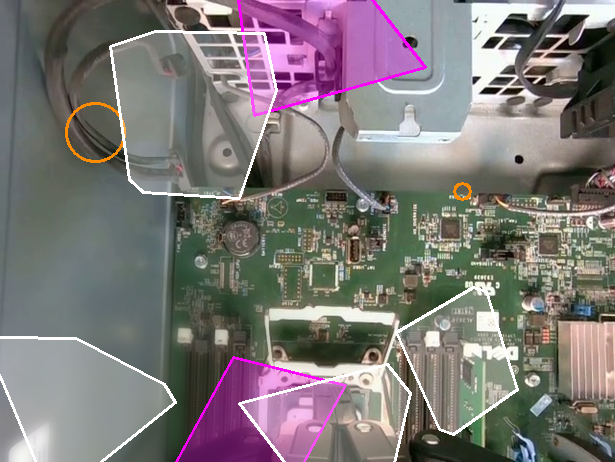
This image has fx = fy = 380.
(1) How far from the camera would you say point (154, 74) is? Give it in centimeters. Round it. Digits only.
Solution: 20
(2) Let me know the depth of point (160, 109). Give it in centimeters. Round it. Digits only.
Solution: 20
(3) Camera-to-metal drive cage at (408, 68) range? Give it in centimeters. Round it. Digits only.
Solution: 14
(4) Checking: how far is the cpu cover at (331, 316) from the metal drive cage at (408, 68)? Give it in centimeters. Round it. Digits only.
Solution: 14
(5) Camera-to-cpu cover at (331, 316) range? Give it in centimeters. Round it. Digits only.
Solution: 22
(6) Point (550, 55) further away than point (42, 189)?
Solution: yes
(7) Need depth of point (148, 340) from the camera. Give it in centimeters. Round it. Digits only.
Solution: 20
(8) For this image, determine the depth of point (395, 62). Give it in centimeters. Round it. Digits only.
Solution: 14
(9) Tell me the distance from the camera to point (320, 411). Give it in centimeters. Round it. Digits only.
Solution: 13
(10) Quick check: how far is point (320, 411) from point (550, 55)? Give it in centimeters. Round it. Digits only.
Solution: 20
